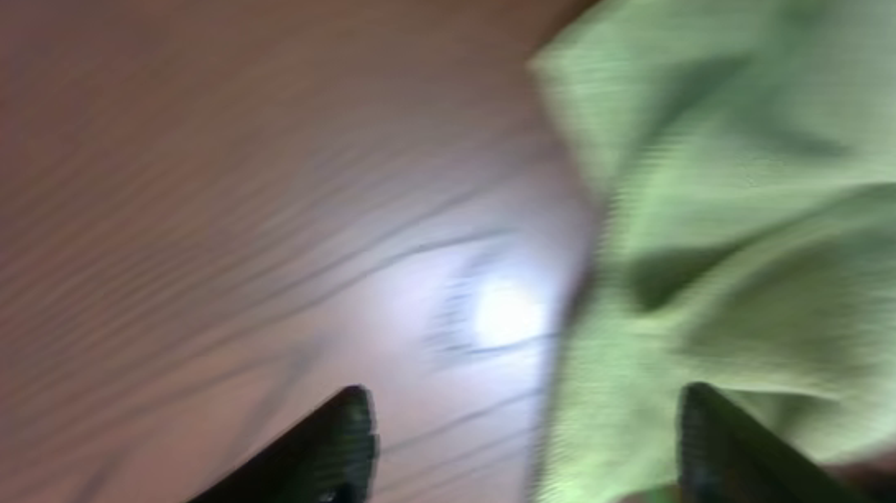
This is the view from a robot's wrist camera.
- which way to nudge the arm for the cloth seen at (788, 216), left or right
- Right
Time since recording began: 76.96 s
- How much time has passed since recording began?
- 76.96 seconds
- Along the approach axis only, how far from the fingertips to the cloth seen at (788, 216)?
- 11cm
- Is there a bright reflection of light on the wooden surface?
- Yes, a bright white spot of light shines on the wood.
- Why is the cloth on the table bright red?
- It isn't red; it's pale green.
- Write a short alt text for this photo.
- A blurry close-up of a rumpled light green cloth on a brown wooden surface, with dark gripper tips at the bottom edge.
